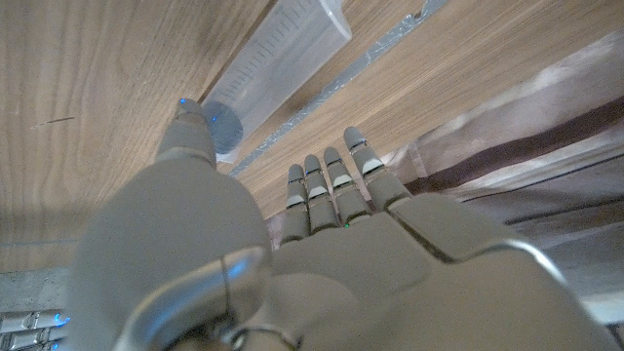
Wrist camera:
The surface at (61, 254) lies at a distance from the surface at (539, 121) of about 953 mm.
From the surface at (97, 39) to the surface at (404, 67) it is 276 mm.
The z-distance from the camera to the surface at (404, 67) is 251 mm.
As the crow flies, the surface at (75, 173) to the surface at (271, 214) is 442 mm.
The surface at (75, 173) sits 263 mm from the camera.
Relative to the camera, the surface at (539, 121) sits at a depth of 336 mm.
